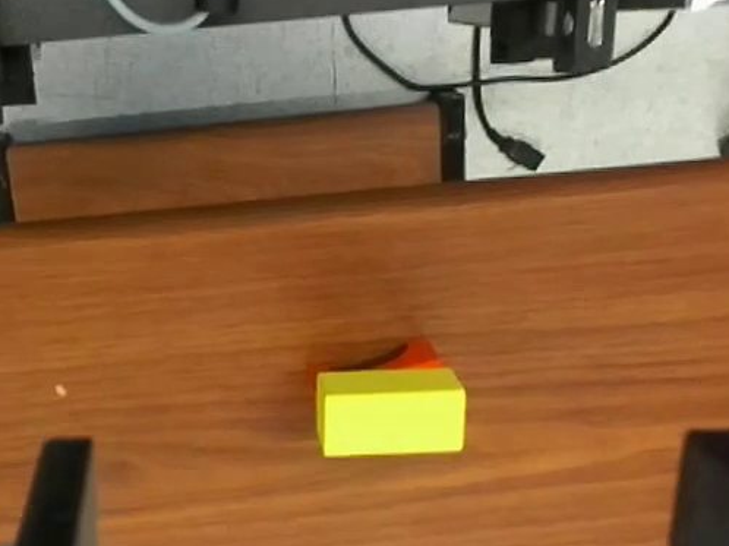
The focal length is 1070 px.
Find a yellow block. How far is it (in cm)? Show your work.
Location: (393, 414)
Edge pixels: (316, 415), (465, 409)
Size in the image = sqrt((465 - 316)^2 + (415 - 409)^2) = 149 px
Physical size: about 6.4 cm
Depth = focal length * physical size / size in the image = 1070 * 6.4 / 149 = 46.0 cm
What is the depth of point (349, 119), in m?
1.16
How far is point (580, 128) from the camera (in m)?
1.28
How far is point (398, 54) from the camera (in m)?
1.23
